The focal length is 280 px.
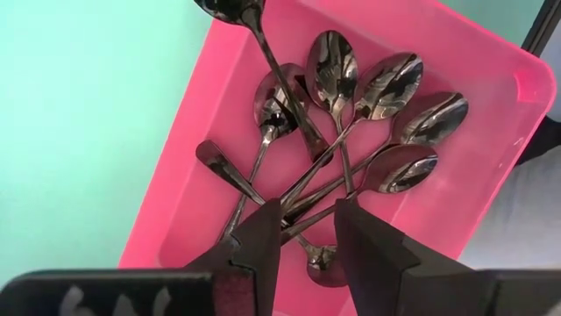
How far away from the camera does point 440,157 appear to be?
216mm

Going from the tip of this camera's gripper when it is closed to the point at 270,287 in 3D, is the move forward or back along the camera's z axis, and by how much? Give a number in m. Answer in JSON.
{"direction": "back", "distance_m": 0.032}

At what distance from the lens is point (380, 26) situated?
0.605 feet

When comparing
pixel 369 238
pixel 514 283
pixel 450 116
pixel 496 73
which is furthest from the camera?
pixel 450 116

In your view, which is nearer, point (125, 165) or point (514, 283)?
point (514, 283)

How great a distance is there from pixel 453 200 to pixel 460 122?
56 mm

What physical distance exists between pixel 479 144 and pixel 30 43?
309mm

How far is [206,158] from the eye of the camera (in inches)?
8.13

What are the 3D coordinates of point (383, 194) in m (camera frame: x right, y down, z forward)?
(0.080, 0.027, 0.227)

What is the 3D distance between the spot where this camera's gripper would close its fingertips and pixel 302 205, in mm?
110

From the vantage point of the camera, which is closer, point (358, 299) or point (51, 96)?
point (358, 299)

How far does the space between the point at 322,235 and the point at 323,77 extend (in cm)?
12.3

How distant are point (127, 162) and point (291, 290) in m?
0.166

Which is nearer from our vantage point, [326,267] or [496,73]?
[496,73]

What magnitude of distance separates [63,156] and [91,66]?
0.069 meters

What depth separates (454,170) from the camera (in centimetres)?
20.3

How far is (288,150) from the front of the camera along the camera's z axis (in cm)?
21.6

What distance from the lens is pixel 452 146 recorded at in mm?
210

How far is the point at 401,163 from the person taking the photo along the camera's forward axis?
20.3cm

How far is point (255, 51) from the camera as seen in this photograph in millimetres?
200

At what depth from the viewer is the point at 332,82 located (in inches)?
7.50

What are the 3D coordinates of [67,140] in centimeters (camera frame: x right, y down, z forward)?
(-15.7, -1.4, 20.4)

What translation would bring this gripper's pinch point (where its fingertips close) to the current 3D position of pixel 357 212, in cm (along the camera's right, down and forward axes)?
(1.3, -0.2, -1.9)

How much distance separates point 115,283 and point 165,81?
0.190 meters

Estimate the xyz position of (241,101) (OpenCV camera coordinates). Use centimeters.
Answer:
(-3.0, -4.3, 20.7)

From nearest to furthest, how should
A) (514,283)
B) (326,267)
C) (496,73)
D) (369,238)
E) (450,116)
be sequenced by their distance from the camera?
(514,283)
(369,238)
(496,73)
(450,116)
(326,267)

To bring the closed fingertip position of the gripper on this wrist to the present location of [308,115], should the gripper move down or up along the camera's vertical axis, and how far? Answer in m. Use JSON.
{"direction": "up", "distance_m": 0.051}
